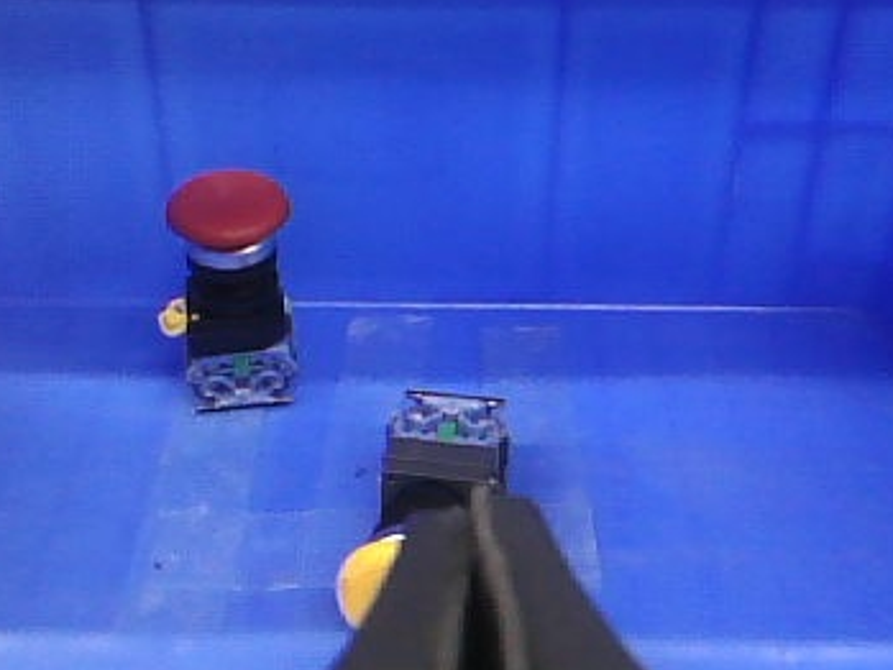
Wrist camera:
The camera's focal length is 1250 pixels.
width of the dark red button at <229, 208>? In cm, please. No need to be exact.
4 cm

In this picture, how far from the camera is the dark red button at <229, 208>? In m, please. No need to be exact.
0.37 m

